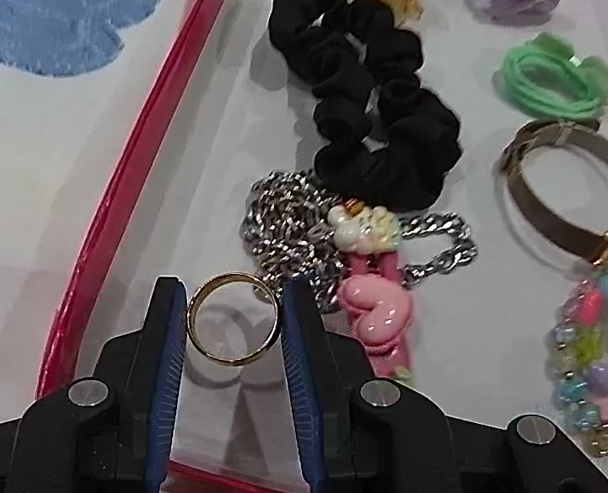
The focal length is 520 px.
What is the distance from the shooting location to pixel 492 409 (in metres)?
0.140

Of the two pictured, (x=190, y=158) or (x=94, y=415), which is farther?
(x=190, y=158)

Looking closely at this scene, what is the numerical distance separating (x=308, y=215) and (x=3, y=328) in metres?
0.089

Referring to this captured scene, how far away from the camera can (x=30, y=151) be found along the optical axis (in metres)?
0.135

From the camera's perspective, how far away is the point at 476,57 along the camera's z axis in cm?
19.6

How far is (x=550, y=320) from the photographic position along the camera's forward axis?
15.4 centimetres

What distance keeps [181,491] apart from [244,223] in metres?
0.076

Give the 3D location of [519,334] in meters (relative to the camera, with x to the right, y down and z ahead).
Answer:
(0.067, 0.029, 0.151)

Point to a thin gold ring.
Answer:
(233, 315)

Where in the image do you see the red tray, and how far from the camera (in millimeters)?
[121, 191], 125 millimeters

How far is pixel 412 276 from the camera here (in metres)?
0.152

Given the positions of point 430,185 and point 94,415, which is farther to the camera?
point 430,185

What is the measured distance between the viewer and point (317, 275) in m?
0.142

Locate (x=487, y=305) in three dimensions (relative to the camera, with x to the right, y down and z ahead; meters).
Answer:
(0.057, 0.019, 0.153)

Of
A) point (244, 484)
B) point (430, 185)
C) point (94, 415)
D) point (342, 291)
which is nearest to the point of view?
point (94, 415)

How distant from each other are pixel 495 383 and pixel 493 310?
0.023 metres

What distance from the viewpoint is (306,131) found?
0.166 metres

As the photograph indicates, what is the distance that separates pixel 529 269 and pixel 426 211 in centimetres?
4.1

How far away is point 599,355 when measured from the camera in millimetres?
145
